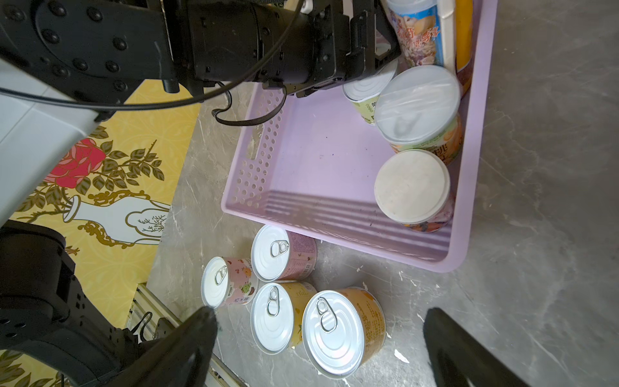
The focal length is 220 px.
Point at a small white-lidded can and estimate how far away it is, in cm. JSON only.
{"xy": [284, 252], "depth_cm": 28.9}
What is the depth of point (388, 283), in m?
0.264
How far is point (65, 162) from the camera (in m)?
0.528
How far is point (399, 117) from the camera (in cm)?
21.5
